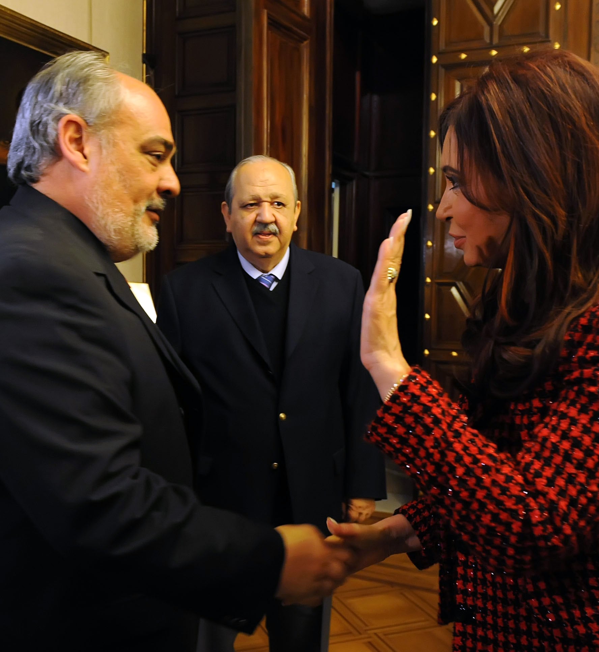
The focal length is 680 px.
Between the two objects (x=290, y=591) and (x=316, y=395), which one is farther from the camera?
(x=316, y=395)

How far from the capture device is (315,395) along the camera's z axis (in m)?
2.60

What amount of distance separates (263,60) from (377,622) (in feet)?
11.2

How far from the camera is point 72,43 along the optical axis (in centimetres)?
396

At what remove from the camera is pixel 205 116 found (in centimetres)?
466

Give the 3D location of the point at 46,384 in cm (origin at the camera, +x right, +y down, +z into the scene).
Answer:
(-42, 10, 112)

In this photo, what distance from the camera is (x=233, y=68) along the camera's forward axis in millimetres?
4539

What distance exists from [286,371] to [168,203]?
258 cm

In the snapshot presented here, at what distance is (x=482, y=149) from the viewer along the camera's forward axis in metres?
1.22

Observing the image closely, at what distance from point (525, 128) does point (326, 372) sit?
162 cm

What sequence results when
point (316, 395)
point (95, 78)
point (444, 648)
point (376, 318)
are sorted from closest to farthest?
point (376, 318) → point (95, 78) → point (316, 395) → point (444, 648)

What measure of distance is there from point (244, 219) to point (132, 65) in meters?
2.35

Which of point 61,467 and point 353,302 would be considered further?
point 353,302

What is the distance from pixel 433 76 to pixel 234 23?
140 cm

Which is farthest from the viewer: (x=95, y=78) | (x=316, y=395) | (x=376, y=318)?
(x=316, y=395)

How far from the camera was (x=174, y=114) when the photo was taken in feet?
15.5

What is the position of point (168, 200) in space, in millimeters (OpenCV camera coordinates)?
(-886, -847, 4609)

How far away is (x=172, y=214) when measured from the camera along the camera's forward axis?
15.7 feet

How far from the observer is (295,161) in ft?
16.2

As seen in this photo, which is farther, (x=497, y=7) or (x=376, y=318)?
(x=497, y=7)

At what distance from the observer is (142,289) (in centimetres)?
310

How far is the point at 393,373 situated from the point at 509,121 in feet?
1.55

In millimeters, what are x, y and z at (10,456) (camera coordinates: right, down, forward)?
(-475, 215, 1122)
